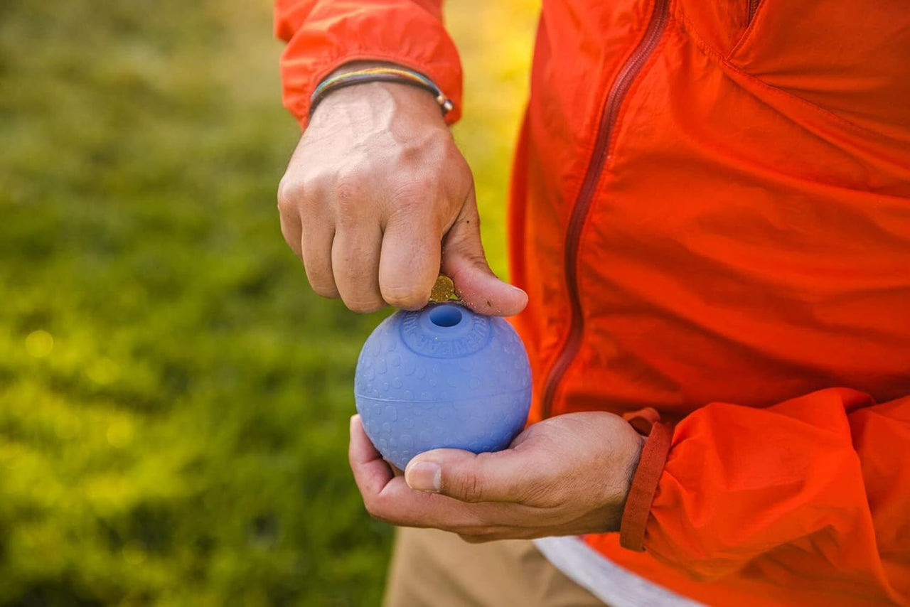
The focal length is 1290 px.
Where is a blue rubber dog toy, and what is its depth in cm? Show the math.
Position in the image: (441, 383)
Opposite edges: (354, 392), (529, 372)
Span in the image = sqrt((529 - 354)^2 + (392 - 372)^2) = 176 px
Physical span ≈ 10.0 cm
Distance = focal length * physical span / span in the image = 1290 * 10.0 / 176 = 73.3 cm
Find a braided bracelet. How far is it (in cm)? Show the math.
Position in the image: (379, 77)
Opposite edges: (320, 84), (441, 89)
Span in the image = sqrt((441 - 320)^2 + (89 - 84)^2) = 121 px
Physical span ≈ 7.0 cm
Distance = focal length * physical span / span in the image = 1290 * 7.0 / 121 = 74.6 cm
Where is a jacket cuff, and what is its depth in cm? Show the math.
Position in the image: (644, 487)
Opposite edges: (628, 548), (662, 423)
Span in the image = sqrt((662 - 628)^2 + (548 - 423)^2) = 130 px
Physical span ≈ 6.9 cm
Distance = focal length * physical span / span in the image = 1290 * 6.9 / 130 = 68.5 cm
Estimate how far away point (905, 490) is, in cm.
65.4
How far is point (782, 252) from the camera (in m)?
0.696
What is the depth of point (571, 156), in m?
0.727
